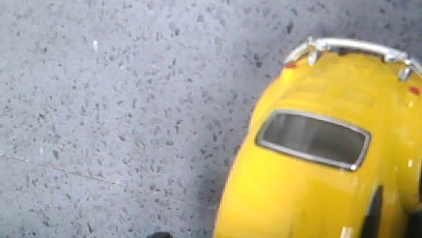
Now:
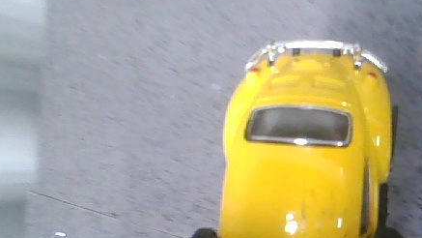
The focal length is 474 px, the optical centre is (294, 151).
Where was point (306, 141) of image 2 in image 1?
moved
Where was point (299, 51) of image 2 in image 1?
moved
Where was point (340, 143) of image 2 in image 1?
moved
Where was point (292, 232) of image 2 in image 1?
moved
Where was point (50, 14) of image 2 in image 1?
out of view
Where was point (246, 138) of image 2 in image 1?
moved
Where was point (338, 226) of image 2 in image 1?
moved
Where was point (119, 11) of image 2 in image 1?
out of view
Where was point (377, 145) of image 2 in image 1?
moved
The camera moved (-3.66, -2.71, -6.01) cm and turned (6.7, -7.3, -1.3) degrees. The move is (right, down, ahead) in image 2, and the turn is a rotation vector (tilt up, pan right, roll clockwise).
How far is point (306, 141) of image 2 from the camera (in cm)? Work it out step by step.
Same point in image 1: it moved, so can't triangulate
Depth ≈ 10.7 cm
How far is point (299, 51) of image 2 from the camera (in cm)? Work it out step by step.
Same point in image 1: it moved, so can't triangulate
Depth ≈ 13.1 cm
